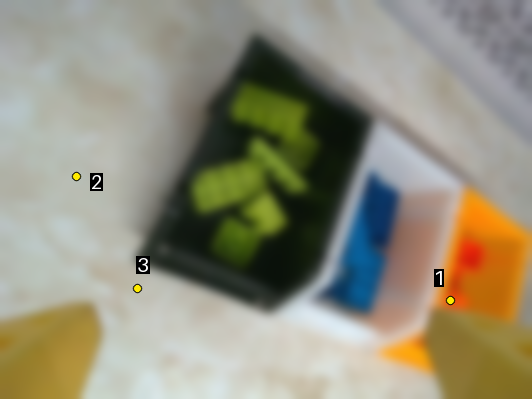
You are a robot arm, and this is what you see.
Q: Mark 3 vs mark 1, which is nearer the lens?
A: mark 3
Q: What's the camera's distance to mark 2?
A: roughly 25.1cm
